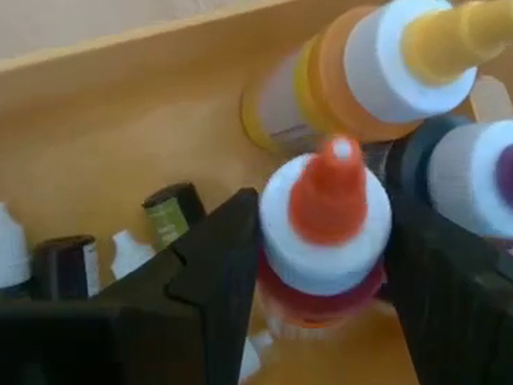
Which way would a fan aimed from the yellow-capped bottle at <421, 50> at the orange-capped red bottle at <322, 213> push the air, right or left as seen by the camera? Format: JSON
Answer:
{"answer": "left"}
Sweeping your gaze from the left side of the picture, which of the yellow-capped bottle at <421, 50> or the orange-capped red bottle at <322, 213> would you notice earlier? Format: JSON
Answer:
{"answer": "the orange-capped red bottle"}
